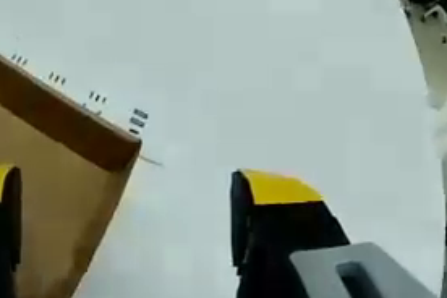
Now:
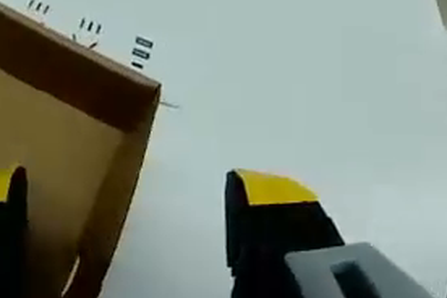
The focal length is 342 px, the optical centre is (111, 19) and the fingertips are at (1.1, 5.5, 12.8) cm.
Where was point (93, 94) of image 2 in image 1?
[87, 143]
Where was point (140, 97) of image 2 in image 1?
[124, 149]
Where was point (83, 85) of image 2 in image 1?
[80, 135]
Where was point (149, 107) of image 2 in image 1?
[131, 157]
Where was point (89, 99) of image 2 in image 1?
[84, 146]
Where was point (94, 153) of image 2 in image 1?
[84, 187]
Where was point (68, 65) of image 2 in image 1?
[69, 119]
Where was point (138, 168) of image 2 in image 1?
[116, 203]
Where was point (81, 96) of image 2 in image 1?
[78, 143]
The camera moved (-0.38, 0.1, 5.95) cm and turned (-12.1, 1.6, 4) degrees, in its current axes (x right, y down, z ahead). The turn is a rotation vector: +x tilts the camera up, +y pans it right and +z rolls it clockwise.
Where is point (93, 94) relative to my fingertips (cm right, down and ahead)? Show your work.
Same point in image 1: (87, 143)
Lens distortion: too large to triangulate
Depth by eye ≈ 14.8 cm
Right of the camera = (x - centre x) × depth / focal length = (93 - 111) × 14.8 / 342 = -0.8 cm
Down from the camera = (y - centre y) × depth / focal length = (94 - 19) × 14.8 / 342 = 3.2 cm
Offset = (right, down, depth) - fingertips = (-0.8, 3.2, 14.8) - (1.1, 5.5, 12.8) = (-1.9, -2.3, 2.0) cm
Is that point where the fingertips would close? no
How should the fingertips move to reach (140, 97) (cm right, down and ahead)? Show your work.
Same point in image 1: (124, 149)
Lens distortion: too large to triangulate
Depth by eye ≈ 14.2 cm
Right of the camera = (x - centre x) × depth / focal length = (140 - 111) × 14.2 / 342 = 1.2 cm
Down from the camera = (y - centre y) × depth / focal length = (97 - 19) × 14.2 / 342 = 3.2 cm
Offset = (right, down, depth) - fingertips = (1.2, 3.2, 14.2) - (1.1, 5.5, 12.8) = (0.1, -2.3, 1.4) cm
Is that point where the fingertips would close? no
